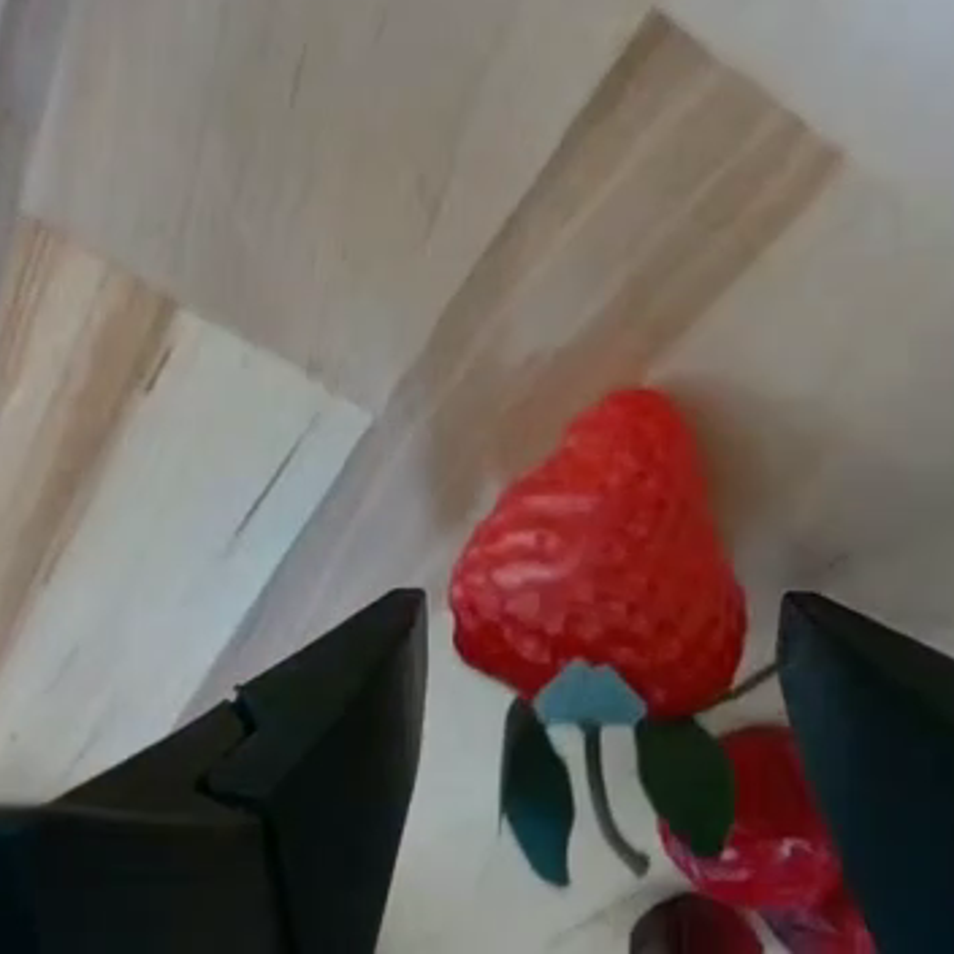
Report the depth value at the red strawberry at (597, 565). Answer in a sentence.
=> In this image, the depth of the red strawberry at (597, 565) is roughly 9.2 cm.
Tool frame: the red strawberry at (597, 565)'s up/down offset from the tool axis? Answer in a sentence.
=> In the eye-in-hand camera, the up/down gap between the gripper's aim and the red strawberry at (597, 565) is 1.5 cm up.
